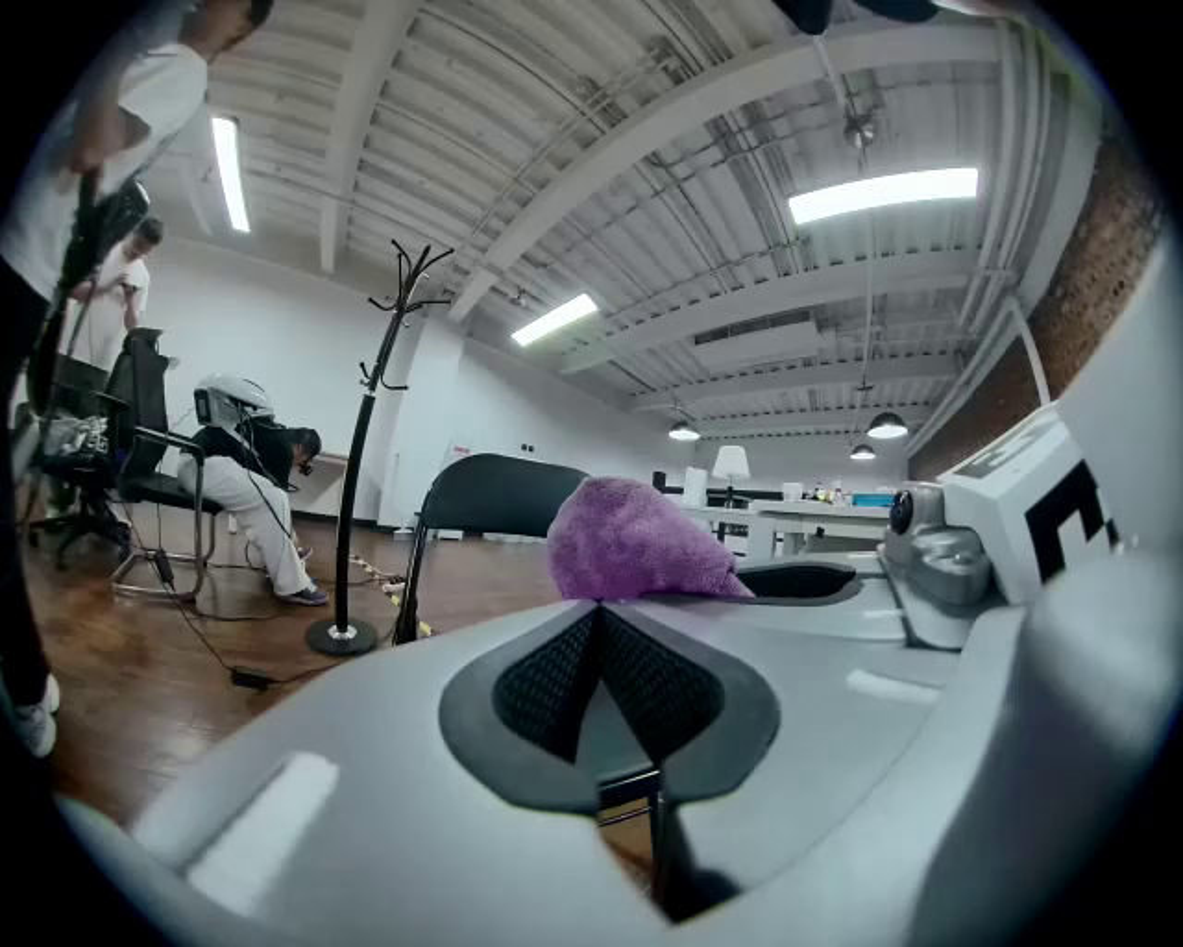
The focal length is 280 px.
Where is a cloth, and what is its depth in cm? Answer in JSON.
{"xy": [638, 542], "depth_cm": 12.1}
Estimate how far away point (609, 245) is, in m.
2.201
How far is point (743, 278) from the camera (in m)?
2.304
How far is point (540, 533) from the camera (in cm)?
58.5
